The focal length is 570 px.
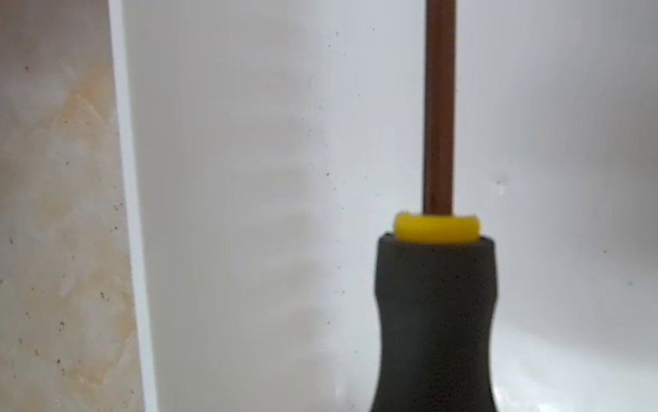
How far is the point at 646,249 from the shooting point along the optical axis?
0.133 metres

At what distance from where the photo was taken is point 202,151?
16.3 centimetres

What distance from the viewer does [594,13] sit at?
0.437 ft

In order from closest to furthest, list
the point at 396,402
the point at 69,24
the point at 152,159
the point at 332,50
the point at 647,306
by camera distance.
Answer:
the point at 396,402, the point at 647,306, the point at 152,159, the point at 332,50, the point at 69,24

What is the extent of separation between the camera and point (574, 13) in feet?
0.447

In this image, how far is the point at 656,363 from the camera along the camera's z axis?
0.135m

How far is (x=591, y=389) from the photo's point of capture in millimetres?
147

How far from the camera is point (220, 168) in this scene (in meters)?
0.167

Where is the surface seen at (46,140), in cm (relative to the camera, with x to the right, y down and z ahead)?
(-13.7, -3.2, 31.3)

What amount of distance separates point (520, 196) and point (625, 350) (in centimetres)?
4.6

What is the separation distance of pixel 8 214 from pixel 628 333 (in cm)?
32.5

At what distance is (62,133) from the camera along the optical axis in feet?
0.992

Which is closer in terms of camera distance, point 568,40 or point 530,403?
point 568,40

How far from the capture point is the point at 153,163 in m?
0.156

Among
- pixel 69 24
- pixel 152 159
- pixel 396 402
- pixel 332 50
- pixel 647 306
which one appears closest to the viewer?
pixel 396 402

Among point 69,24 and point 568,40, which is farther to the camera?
point 69,24

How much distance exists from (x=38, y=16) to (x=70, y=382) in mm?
174

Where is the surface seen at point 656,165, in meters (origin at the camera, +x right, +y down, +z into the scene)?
(0.082, -0.009, 0.129)

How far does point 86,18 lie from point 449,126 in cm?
24.3

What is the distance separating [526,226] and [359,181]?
5.4cm

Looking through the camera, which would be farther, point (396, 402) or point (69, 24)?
point (69, 24)

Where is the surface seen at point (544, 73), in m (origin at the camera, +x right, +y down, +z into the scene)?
(0.058, -0.033, 0.143)

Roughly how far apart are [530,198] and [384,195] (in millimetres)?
46
